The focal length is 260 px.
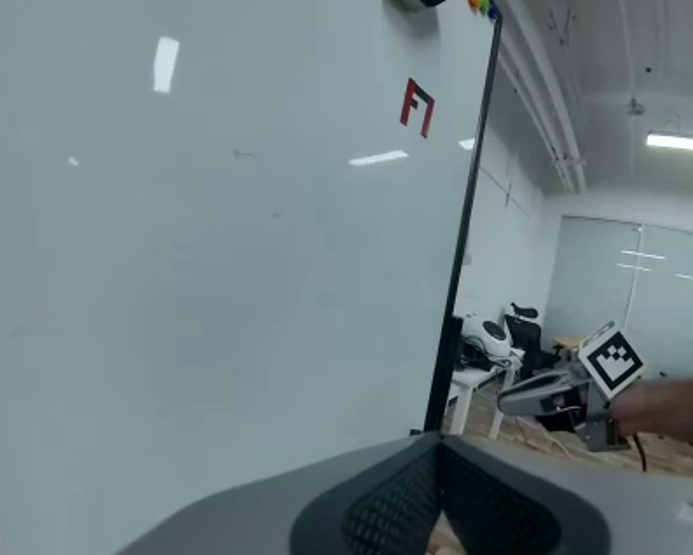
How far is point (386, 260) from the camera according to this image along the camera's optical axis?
0.921 feet

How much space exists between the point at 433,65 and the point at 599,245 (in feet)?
12.362

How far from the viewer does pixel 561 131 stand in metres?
1.811

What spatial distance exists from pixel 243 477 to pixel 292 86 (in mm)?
325

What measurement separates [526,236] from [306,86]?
3316 millimetres

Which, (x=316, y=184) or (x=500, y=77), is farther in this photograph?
(x=500, y=77)

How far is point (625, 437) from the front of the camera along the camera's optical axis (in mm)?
169

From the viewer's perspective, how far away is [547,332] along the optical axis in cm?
283.7

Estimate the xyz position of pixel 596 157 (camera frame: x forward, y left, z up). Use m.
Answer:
(2.411, -3.224, 1.812)

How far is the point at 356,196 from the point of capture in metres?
0.246

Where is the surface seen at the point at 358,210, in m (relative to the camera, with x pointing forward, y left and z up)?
(0.249, -0.010, 0.063)

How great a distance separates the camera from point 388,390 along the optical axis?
312mm

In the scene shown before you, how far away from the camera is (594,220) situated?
246.2cm

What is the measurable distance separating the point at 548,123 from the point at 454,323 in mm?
2528

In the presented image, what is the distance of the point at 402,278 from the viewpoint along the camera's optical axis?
0.981 ft

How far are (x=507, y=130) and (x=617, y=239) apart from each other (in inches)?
82.18

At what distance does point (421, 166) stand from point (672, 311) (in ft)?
12.797

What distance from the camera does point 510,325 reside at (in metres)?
2.236

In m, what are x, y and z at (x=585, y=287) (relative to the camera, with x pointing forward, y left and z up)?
(2.487, -3.049, -0.053)

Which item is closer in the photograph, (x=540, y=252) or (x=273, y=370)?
(x=273, y=370)

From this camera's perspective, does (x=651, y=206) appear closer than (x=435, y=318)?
No
